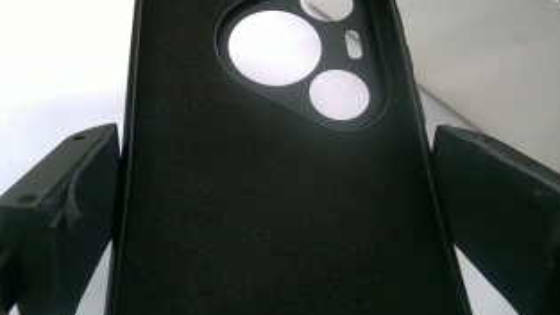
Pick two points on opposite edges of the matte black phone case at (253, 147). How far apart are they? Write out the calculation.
Real span ≈ 7.1 cm
Edges: (123, 147), (425, 148)
Span in pixels = √((425 − 123)² + (148 − 147)²) = 302 px
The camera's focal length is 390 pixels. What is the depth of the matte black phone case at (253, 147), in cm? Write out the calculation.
Depth = focal length × real span ÷ span in pixels = 390 × 7.1 ÷ 302 = 9.2 cm
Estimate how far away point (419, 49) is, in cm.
28.6
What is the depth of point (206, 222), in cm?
8.7
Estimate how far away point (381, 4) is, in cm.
10.5
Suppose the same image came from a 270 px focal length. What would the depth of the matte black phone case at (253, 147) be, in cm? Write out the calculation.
Depth = focal length × real span ÷ span in pixels = 270 × 7.1 ÷ 302 = 6.3 cm
